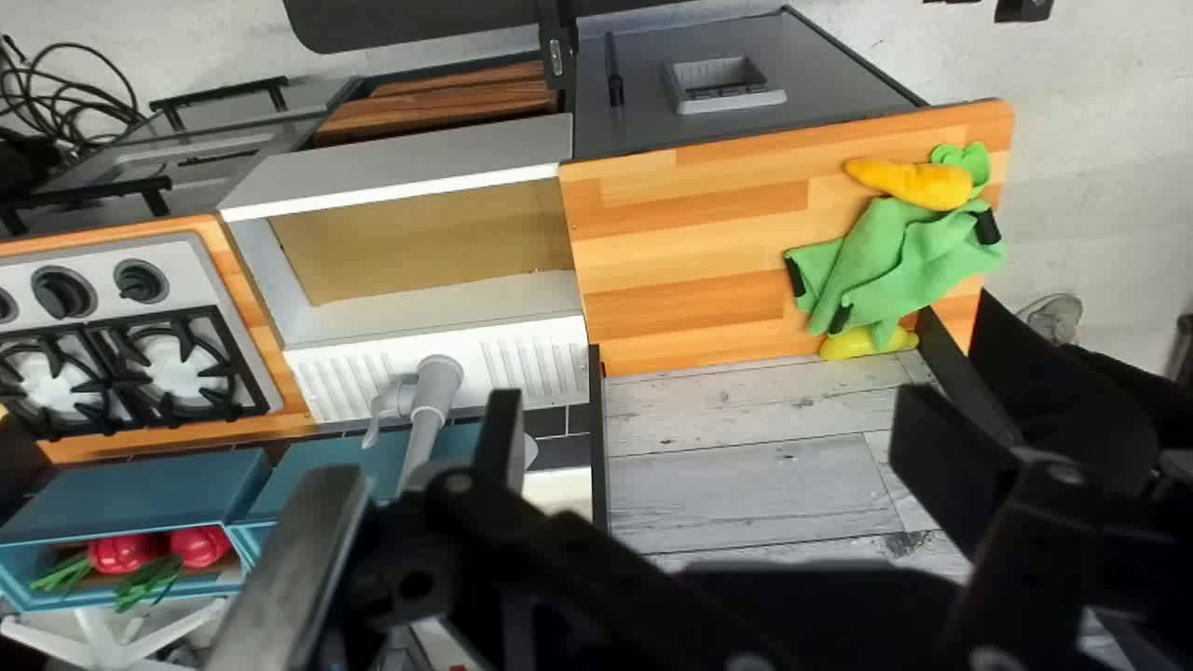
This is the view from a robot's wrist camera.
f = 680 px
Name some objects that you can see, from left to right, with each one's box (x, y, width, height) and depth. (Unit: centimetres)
- teal storage bin: [0, 449, 269, 162]; 68.9 cm
- red toy radish: [88, 534, 77, 41]; 67.7 cm
- red toy radish: [170, 526, 61, 42]; 66.9 cm
- teal storage bin: [227, 423, 253, 144]; 67.3 cm
- wooden cutting board: [312, 79, 245, 67]; 82.6 cm
- wooden cutting board: [560, 101, 454, 275]; 64.3 cm
- green cloth: [785, 143, 221, 207]; 61.5 cm
- yellow toy vegetable: [819, 325, 100, 36]; 67.4 cm
- yellow toy vegetable: [844, 158, 129, 54]; 57.9 cm

